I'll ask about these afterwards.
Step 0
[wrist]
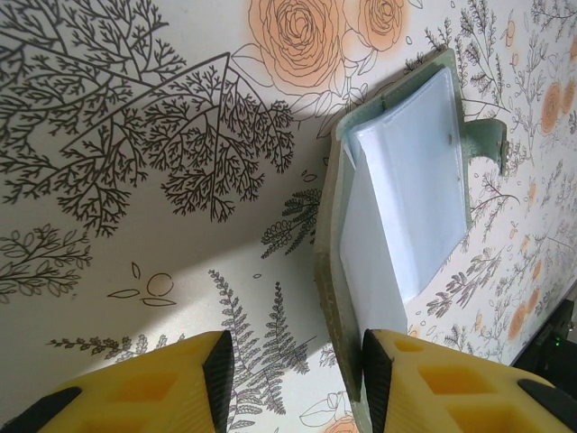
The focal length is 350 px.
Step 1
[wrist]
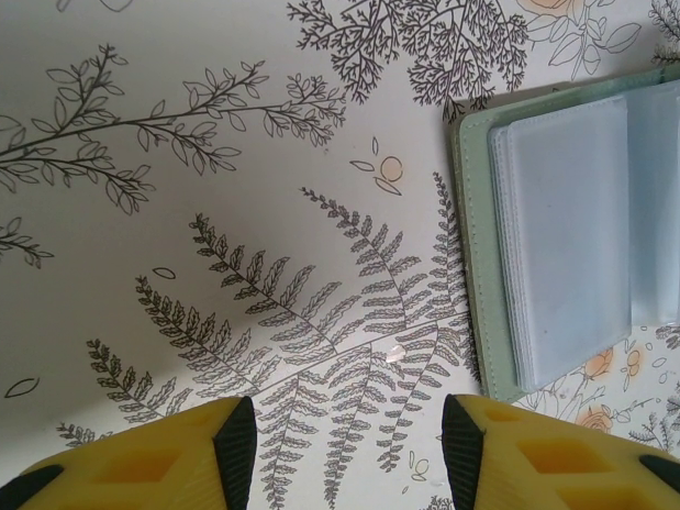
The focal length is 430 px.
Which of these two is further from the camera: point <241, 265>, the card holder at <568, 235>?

The card holder at <568, 235>

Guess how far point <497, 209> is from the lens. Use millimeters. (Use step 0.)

Approximately 249 millimeters

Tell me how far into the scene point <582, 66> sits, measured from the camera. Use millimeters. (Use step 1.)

Approximately 152 millimeters

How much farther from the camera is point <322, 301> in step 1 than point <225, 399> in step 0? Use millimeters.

36 millimeters

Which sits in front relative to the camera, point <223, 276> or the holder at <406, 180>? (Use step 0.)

Point <223, 276>

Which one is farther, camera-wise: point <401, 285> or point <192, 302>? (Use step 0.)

Point <401, 285>

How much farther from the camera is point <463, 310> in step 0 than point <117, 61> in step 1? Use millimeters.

157 millimeters

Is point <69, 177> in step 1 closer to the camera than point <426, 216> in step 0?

Yes

